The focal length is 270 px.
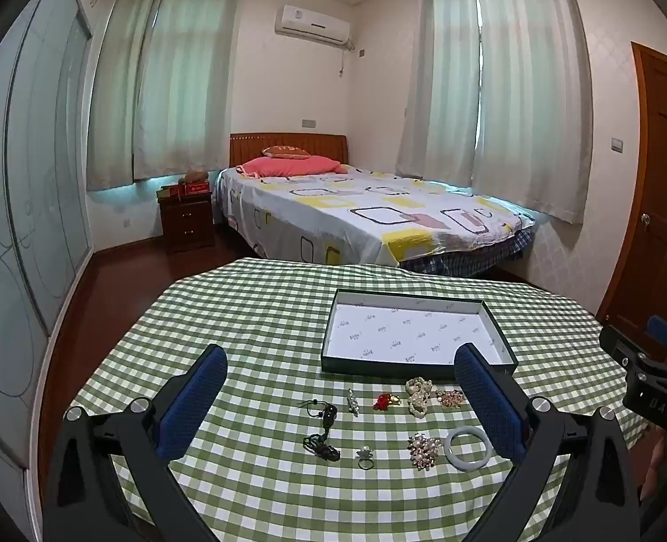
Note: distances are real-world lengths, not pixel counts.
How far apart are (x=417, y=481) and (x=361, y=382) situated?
0.18 metres

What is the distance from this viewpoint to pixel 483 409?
0.08 metres

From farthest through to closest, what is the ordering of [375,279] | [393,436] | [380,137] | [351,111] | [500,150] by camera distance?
[351,111] → [380,137] → [500,150] → [375,279] → [393,436]

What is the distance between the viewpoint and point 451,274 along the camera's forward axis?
3.450ft

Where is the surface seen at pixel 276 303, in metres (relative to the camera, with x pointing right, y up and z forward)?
(-0.123, -0.069, 0.579)

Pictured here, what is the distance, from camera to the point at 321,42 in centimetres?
228.1

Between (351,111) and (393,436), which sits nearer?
(393,436)

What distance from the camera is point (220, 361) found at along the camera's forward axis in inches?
4.11

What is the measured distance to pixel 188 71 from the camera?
1.67 metres

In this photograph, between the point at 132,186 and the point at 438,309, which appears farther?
the point at 132,186

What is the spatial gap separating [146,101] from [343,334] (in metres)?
2.43

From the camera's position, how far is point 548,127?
3.828 feet

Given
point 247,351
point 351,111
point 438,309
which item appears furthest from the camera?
point 351,111

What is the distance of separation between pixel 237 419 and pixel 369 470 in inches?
7.15

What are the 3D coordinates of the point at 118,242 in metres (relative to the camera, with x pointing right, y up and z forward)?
(-1.986, 0.259, 1.952)

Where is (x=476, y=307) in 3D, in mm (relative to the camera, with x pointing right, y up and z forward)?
(320, -81, 553)

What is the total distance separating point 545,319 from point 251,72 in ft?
9.52

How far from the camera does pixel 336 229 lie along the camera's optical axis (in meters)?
0.94

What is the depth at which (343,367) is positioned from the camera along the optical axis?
393mm

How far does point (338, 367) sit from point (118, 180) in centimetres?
239.5

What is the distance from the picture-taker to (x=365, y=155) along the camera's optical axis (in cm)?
280.6

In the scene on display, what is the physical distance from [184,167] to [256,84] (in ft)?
3.55
